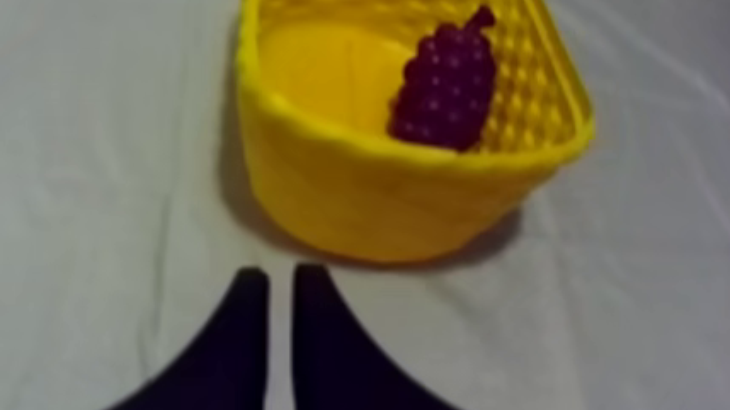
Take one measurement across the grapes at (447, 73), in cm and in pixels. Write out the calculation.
Physical size ≈ 5.8 cm
Edge pixels: (403, 66), (494, 82)
Apparent size = √((494 − 403)² + (82 − 66)²) = 92 px
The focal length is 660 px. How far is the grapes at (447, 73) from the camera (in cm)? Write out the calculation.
Depth = focal length × physical size ÷ apparent size = 660 × 5.8 ÷ 92 = 41.6 cm
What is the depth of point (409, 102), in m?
0.400
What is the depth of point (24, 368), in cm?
28.1
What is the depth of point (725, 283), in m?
0.418
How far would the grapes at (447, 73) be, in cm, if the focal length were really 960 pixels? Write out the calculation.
Depth = focal length × physical size ÷ apparent size = 960 × 5.8 ÷ 92 = 60.5 cm
